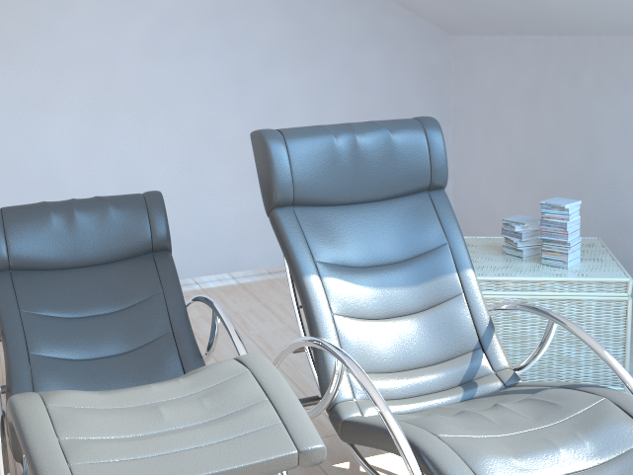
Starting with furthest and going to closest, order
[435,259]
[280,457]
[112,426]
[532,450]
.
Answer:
[435,259], [532,450], [112,426], [280,457]

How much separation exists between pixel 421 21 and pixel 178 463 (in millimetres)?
4475

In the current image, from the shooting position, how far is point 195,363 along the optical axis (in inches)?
125

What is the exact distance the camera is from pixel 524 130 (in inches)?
210

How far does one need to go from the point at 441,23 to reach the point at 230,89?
1.48 meters

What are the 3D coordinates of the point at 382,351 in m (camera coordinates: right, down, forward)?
(0.23, 0.39, 3.03)

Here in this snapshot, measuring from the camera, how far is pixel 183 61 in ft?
17.4

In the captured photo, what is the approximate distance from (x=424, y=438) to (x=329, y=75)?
372cm

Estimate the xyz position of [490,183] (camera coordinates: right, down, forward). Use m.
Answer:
(1.14, -0.36, 5.76)

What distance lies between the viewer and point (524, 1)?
15.0ft

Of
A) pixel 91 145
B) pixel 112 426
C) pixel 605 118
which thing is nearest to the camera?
pixel 112 426

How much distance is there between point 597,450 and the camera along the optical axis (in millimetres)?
2357

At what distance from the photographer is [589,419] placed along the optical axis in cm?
246

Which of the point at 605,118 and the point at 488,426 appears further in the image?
the point at 605,118

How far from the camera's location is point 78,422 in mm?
2119

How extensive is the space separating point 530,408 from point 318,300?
78 centimetres

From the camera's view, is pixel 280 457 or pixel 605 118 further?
pixel 605 118

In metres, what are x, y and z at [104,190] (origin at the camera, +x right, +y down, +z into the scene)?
(-1.29, -0.29, 5.29)

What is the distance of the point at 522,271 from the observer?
394 cm

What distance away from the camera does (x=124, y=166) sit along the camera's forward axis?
531 centimetres

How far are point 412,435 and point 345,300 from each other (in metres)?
0.76

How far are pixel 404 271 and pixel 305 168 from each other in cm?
52

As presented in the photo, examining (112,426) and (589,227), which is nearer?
(112,426)
